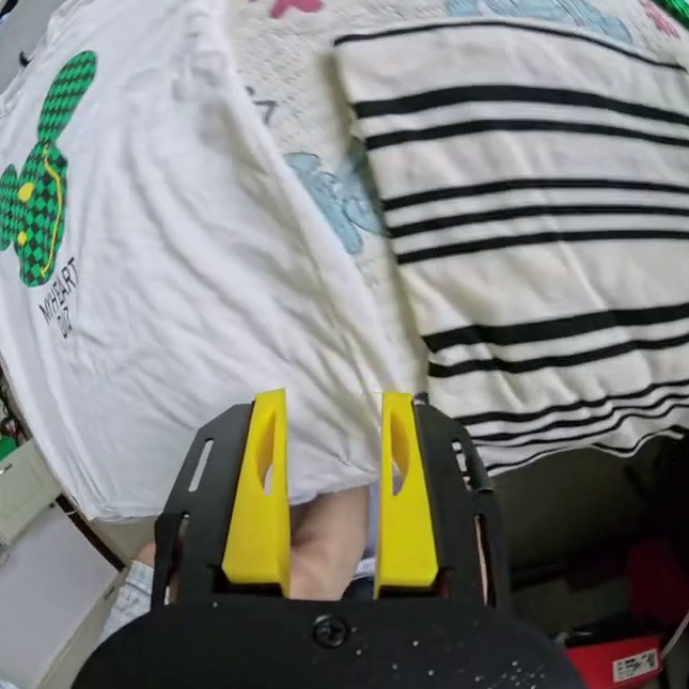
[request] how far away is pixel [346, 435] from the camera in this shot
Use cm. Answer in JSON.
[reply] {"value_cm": 29.2}
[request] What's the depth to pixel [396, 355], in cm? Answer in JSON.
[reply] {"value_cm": 26.1}
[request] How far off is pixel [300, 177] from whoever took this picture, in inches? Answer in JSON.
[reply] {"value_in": 8.9}
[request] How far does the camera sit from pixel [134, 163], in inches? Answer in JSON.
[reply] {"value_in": 9.3}
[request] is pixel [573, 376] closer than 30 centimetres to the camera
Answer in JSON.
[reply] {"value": true}
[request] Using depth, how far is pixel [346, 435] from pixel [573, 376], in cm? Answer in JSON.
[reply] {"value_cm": 21.9}
